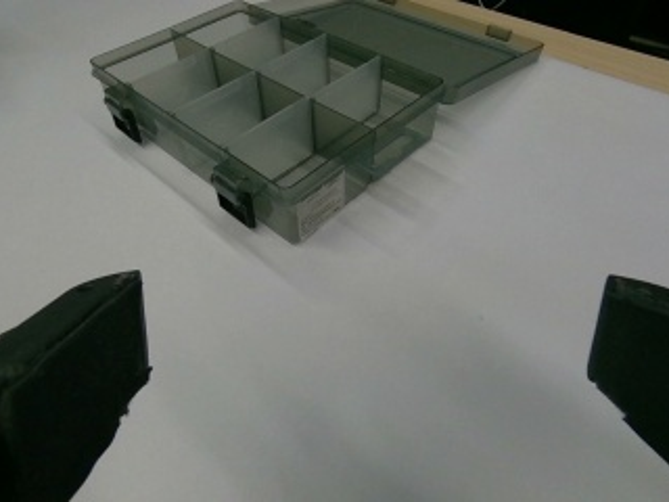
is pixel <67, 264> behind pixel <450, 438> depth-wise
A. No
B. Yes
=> B.
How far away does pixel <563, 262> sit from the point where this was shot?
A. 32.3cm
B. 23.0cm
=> B.
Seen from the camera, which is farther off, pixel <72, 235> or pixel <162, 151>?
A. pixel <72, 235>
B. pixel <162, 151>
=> B.
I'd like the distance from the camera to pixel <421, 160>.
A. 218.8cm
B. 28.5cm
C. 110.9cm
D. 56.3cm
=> B.
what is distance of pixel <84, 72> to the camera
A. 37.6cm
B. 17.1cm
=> A.
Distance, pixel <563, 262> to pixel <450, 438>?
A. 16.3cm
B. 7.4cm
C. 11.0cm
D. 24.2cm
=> C.
